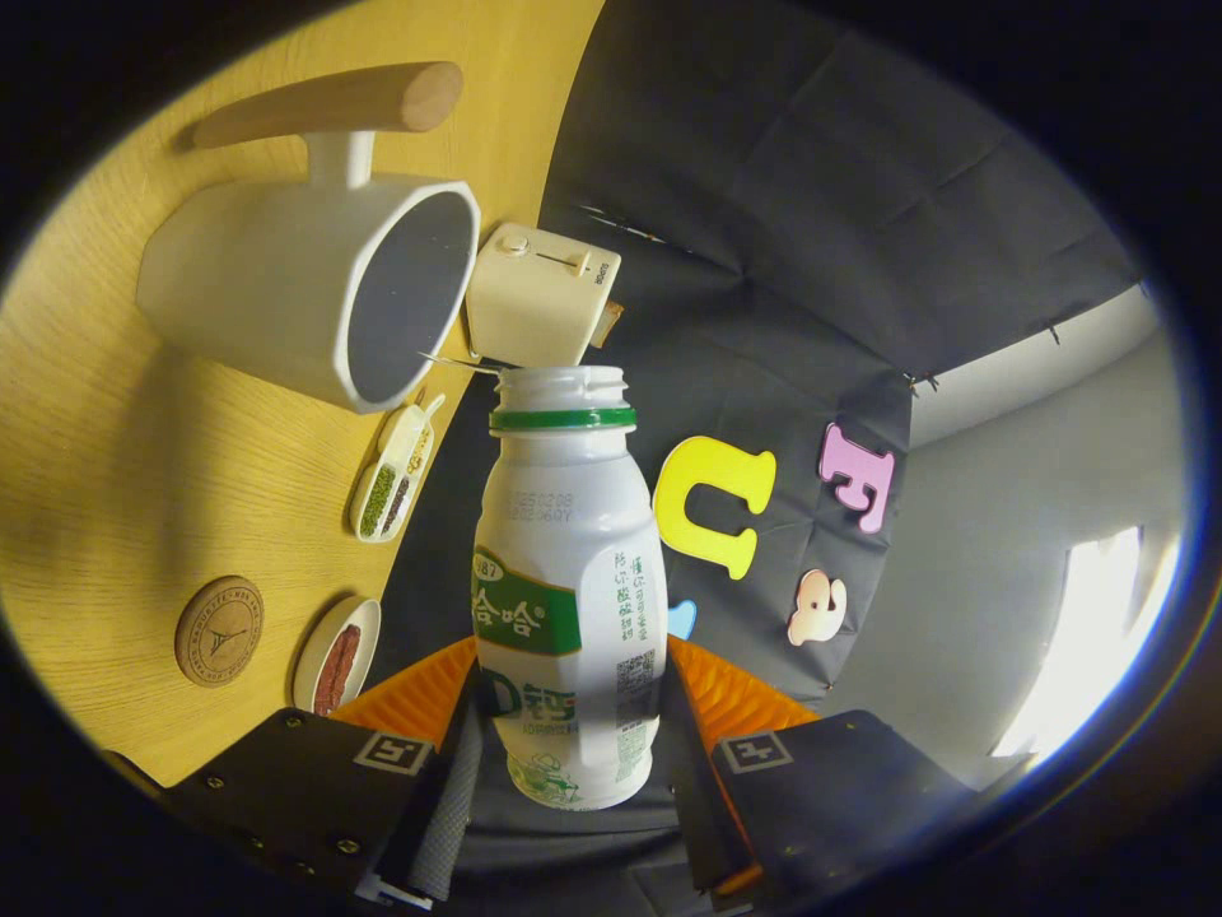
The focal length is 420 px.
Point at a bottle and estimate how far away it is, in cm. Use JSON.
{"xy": [567, 581], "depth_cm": 9.4}
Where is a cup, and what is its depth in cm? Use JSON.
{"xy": [301, 284], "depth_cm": 7.0}
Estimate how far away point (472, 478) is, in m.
0.786
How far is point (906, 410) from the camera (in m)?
1.142
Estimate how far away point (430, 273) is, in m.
0.129
